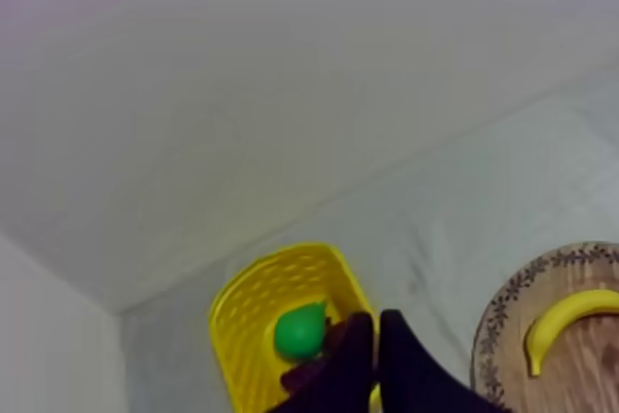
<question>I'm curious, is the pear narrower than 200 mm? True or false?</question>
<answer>true</answer>
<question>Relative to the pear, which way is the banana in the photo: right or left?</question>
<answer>right</answer>
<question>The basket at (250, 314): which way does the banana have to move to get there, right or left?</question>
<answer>left</answer>
